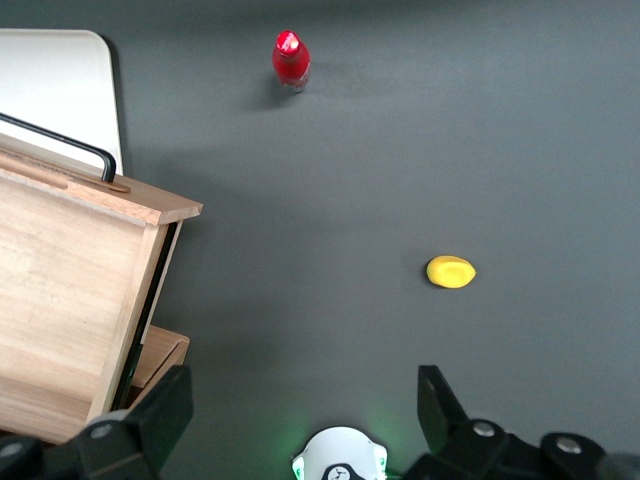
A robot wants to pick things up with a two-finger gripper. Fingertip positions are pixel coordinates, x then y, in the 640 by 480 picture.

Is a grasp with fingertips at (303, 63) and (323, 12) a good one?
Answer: No

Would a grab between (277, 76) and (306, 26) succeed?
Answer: Yes

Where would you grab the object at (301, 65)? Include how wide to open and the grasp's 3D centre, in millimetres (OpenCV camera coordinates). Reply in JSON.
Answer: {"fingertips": [[263, 67], [314, 30]], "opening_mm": 79, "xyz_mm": [-45, -243, 486]}

